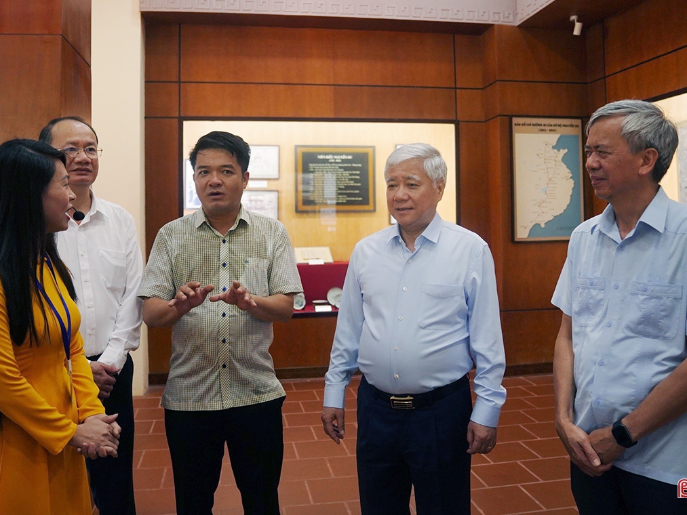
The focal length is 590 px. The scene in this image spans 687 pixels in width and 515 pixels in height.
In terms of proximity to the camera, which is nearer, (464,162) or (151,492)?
(151,492)

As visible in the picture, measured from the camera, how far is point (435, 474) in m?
2.05

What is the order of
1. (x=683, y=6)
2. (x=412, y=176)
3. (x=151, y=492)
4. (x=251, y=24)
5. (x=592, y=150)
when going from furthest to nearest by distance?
(x=251, y=24) > (x=683, y=6) > (x=151, y=492) > (x=412, y=176) > (x=592, y=150)

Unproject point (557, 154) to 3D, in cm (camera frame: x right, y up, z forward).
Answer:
(232, 111, 633)

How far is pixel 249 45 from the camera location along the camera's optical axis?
610 centimetres

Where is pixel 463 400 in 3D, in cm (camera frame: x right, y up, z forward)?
(44, -52, 213)

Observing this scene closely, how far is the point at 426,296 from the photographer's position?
215 cm

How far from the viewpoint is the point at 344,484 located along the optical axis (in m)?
3.54

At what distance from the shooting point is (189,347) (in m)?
2.26

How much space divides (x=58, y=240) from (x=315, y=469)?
7.22 ft

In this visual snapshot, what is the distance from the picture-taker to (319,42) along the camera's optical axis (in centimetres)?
621

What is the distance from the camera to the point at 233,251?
2325mm

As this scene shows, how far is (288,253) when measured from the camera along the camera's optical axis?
7.88 ft

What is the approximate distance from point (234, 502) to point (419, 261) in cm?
199

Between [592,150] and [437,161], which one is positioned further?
[437,161]

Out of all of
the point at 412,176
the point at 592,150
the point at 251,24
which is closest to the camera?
the point at 592,150

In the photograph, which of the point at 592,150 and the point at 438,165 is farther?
the point at 438,165

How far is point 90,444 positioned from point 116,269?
973 millimetres

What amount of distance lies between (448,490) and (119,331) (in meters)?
1.44

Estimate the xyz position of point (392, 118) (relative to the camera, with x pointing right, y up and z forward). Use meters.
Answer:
(0.53, 1.50, 6.35)

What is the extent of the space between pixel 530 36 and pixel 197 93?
3.56 m

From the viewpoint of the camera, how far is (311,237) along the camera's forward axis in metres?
6.36

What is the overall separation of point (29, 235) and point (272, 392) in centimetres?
108
